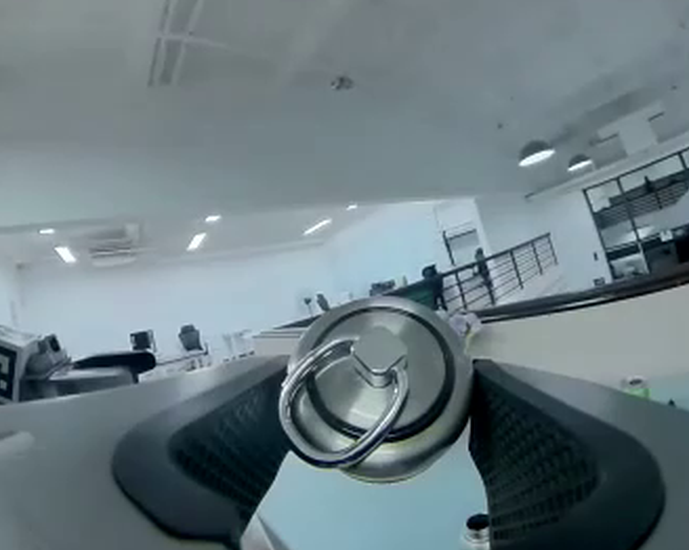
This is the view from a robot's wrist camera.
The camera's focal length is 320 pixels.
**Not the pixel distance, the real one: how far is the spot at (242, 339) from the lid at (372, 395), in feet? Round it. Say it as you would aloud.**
Twenty-three feet.

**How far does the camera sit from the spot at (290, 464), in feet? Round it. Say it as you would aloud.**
Three feet.

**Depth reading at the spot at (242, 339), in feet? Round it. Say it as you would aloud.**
Twenty-two feet.

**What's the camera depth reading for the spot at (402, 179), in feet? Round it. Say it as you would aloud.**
Fourteen feet.

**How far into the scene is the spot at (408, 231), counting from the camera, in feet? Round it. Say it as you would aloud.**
Twenty feet.

